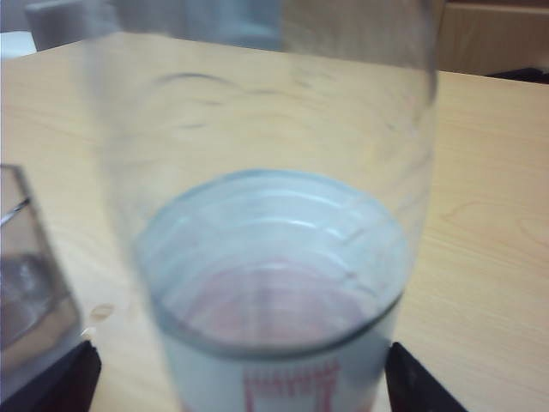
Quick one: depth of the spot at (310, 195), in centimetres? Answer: It's roughly 32 centimetres from the lens.
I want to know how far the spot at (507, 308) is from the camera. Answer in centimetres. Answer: The spot at (507, 308) sits about 23 centimetres away.
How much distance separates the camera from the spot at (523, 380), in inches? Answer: About 8 inches.
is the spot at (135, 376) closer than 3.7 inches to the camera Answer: No
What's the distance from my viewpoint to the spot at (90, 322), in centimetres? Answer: About 23 centimetres from the camera.
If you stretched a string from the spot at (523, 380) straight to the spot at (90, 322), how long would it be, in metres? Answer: The distance is about 0.23 metres.
